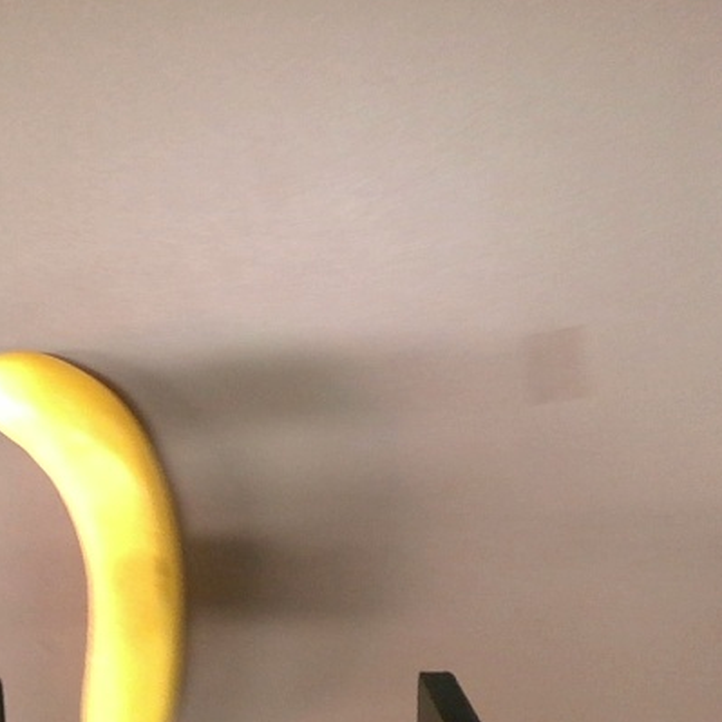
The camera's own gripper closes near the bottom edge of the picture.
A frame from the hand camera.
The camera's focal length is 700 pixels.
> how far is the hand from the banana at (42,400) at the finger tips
about 14.5 cm
